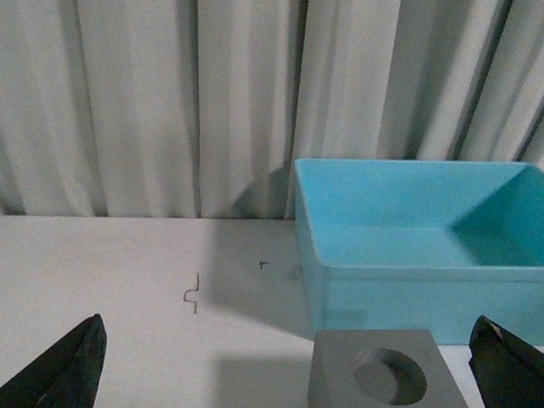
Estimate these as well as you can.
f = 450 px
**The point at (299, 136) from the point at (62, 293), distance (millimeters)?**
340

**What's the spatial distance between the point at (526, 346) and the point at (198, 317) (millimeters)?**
412

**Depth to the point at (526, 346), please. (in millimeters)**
89

